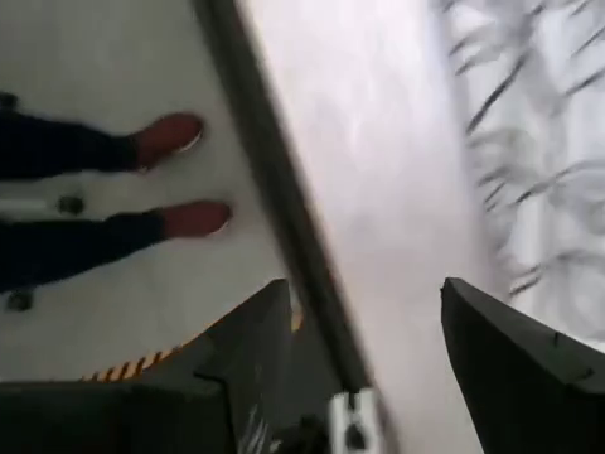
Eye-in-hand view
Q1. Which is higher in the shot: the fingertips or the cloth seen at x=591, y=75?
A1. The cloth seen at x=591, y=75 is higher in the shot.

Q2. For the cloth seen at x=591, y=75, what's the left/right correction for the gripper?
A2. With respect to the gripper tips, the lateral displacement of the cloth seen at x=591, y=75 is 7.8 cm right.

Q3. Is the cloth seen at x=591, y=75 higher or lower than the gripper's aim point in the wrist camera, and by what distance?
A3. In the gripper's frame, the cloth seen at x=591, y=75 sits relative to its pointing line, up or down, at 5.6 cm up.

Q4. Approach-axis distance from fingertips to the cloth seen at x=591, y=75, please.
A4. For the fingertips to be even with the cloth seen at x=591, y=75, the arm must advance 4.9 cm.

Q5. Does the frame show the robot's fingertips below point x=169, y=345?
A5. No.

